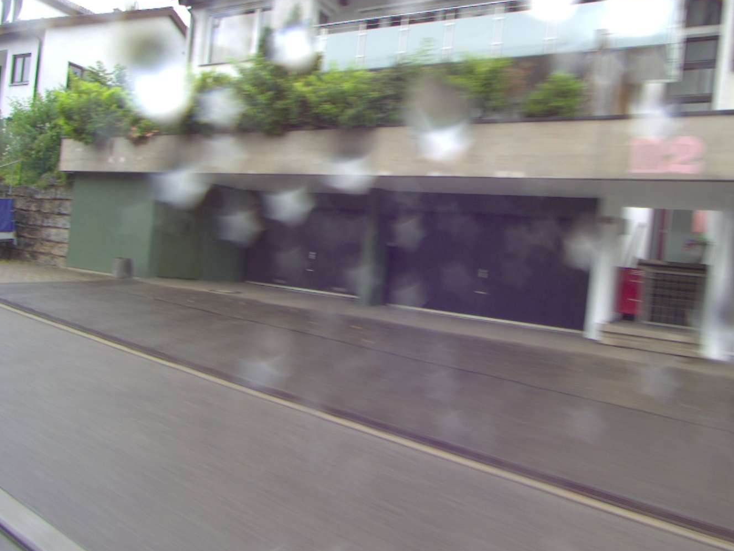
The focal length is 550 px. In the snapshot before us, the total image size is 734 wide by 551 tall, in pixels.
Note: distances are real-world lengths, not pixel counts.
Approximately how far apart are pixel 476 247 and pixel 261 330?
16.7 feet

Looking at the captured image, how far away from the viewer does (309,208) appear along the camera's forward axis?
14316 mm

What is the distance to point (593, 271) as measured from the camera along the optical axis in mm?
9979

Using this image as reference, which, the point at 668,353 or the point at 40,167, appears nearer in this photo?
the point at 668,353

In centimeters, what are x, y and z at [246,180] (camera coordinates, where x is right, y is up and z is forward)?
(-274, 212, 1301)

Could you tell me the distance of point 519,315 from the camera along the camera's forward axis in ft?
35.3

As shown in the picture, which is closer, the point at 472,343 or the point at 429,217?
the point at 472,343

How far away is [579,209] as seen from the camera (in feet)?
32.5

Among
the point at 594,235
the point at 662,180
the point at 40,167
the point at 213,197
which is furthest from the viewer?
the point at 40,167

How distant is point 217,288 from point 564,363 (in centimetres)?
924

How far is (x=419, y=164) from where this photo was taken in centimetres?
938

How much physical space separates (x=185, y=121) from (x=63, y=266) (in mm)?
6722

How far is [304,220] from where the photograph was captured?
1467cm

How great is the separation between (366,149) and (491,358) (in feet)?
15.0

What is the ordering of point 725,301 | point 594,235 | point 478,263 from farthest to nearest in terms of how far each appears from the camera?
1. point 478,263
2. point 594,235
3. point 725,301

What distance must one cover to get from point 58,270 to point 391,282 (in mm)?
9135

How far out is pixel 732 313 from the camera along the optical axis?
8345mm

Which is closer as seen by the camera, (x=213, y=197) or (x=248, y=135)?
(x=248, y=135)

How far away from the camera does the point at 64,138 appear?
691 inches

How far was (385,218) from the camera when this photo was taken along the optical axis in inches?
484

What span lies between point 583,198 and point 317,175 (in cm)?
508

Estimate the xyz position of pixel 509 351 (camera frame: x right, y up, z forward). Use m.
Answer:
(2.12, -1.09, 7.91)

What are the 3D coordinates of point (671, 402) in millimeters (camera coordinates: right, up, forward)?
(3335, -1340, 5649)
